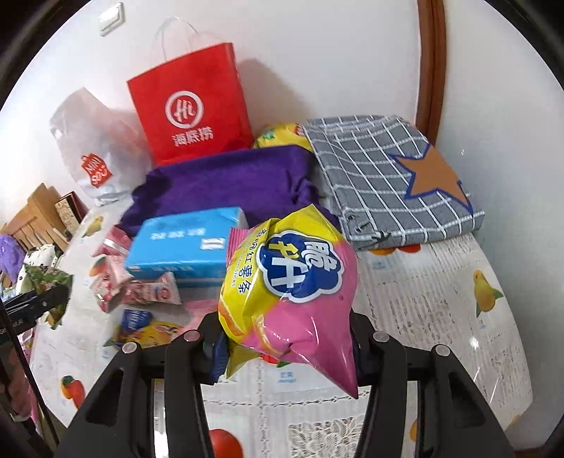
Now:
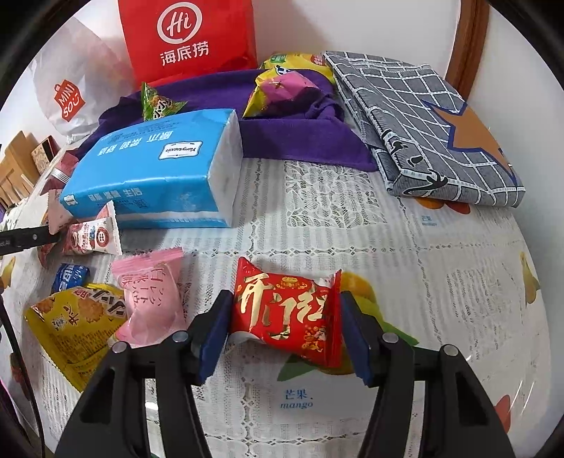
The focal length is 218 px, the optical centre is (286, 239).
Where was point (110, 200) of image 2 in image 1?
[169, 271]
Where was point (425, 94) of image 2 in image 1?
[391, 146]
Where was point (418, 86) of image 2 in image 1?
[385, 139]
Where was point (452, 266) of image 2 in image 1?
[396, 295]
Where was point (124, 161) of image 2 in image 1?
[176, 248]
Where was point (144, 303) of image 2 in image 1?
hidden
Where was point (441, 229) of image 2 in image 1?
[388, 270]
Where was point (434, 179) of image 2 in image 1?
[378, 237]
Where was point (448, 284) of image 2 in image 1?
[391, 308]
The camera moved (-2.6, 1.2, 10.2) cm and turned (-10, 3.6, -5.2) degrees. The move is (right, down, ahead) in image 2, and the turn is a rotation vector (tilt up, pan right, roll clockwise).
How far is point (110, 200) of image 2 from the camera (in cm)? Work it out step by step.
In image 1: (169, 271)
Lens distortion: too large to triangulate
Depth by eye ≈ 11.3 cm
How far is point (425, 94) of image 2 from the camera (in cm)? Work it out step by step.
In image 1: (391, 146)
Lens distortion: too large to triangulate
Depth by eye ≈ 25.0 cm
